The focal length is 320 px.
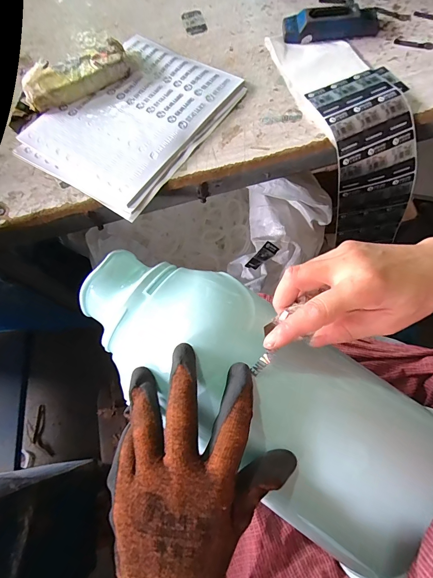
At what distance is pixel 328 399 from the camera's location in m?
0.270

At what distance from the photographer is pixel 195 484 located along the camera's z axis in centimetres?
18.8

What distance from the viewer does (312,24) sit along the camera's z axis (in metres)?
0.458

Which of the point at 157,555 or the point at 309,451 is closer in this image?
the point at 157,555

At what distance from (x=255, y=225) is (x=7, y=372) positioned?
2.736 ft

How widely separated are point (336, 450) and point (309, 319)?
117 mm

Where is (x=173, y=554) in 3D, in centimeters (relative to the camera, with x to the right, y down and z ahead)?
(-2.4, 14.8, 17.8)

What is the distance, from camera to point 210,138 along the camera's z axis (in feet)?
1.383

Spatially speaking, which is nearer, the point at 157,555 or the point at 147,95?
the point at 157,555

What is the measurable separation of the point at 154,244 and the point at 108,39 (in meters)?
0.318

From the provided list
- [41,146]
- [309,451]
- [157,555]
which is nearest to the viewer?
[157,555]

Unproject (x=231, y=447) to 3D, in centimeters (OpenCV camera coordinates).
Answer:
(0.9, 9.6, 19.3)

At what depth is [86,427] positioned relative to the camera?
38.88 inches

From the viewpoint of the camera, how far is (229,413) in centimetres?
20.3

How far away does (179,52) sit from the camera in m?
0.491

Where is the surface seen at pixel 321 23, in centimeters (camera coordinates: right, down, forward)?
(15.0, -38.0, 45.8)

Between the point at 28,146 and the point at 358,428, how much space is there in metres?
0.502

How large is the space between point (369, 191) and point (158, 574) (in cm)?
47.7

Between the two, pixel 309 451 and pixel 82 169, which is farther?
pixel 82 169

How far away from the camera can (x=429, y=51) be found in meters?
0.451

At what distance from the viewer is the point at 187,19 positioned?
0.519m

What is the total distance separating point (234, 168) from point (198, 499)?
1.155 feet

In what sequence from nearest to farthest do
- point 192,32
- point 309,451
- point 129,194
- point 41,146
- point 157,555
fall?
point 157,555 → point 309,451 → point 129,194 → point 41,146 → point 192,32
